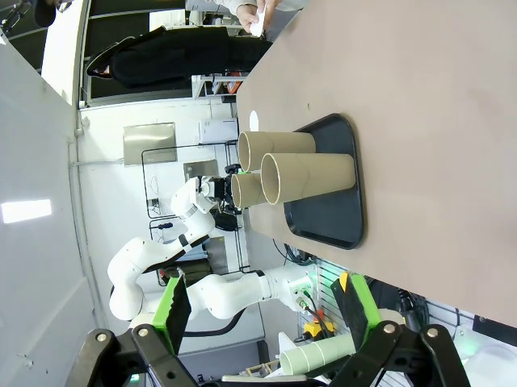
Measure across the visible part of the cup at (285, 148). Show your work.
Physical span ≈ 16.7 cm
Edge pixels: (239, 152), (315, 147)
Span in the image = √((315 − 239)² + (152 − 147)²) = 76 px
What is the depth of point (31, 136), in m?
2.39
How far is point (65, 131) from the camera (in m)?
3.32
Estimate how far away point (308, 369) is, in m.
0.67
